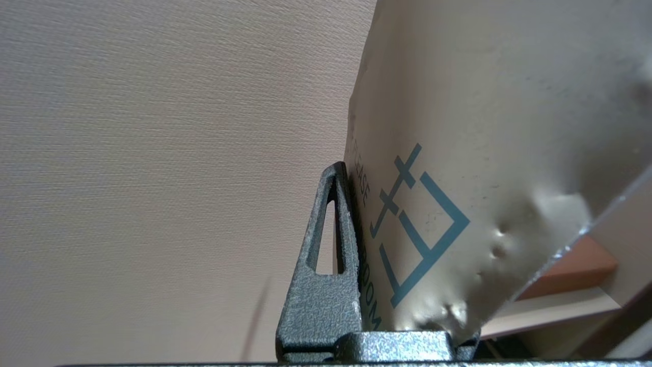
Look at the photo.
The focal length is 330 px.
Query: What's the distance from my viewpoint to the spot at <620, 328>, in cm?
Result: 82.3cm
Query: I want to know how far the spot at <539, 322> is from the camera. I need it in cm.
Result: 66.7cm
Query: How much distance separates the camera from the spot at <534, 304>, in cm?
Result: 70.3cm
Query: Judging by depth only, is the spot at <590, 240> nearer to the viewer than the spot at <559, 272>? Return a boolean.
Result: false
